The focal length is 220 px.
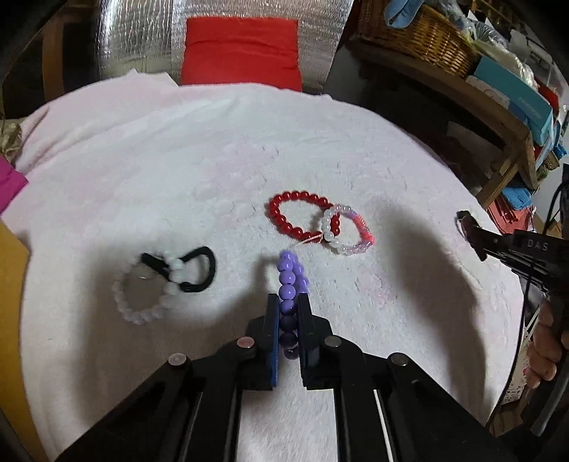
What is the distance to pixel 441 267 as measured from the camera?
0.199 metres

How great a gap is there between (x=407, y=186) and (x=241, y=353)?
0.325 m

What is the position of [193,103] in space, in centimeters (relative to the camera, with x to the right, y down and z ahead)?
(-18.2, -28.1, 34.4)

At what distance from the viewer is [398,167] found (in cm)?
32.1

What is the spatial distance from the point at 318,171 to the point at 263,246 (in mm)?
131

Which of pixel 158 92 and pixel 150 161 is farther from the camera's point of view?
pixel 158 92

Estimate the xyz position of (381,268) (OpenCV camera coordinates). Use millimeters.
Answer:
(86, 22, 178)

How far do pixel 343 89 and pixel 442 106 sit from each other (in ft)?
1.578

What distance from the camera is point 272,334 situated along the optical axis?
0.266 ft

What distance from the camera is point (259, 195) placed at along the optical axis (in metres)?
0.203

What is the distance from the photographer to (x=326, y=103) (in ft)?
1.588

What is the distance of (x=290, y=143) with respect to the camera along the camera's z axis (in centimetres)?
27.8

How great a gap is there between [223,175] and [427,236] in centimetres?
24.6

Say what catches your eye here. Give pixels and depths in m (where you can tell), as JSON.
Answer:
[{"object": "wicker basket", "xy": [420, 36]}, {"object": "red bead bracelet", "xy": [285, 220]}, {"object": "orange box", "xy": [11, 320]}, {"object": "white cloth", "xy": [178, 160], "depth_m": 0.217}, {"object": "red cushion", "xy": [242, 50]}, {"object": "white bead bracelet", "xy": [143, 313]}]

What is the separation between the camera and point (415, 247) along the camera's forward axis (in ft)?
0.676

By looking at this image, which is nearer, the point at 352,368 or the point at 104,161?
the point at 352,368

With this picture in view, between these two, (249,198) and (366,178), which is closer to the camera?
(249,198)

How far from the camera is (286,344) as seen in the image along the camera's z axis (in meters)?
0.104
